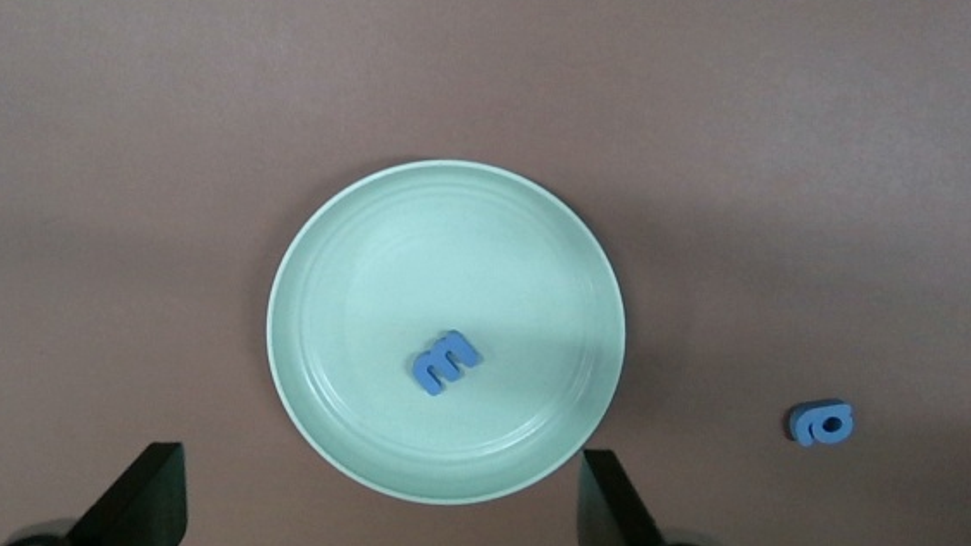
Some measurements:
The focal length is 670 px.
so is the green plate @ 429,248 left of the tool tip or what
Nope
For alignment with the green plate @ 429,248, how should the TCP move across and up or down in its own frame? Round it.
The gripper should go 1 centimeter right and 3 centimeters up.
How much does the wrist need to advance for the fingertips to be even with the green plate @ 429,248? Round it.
Around 23 centimeters forward.
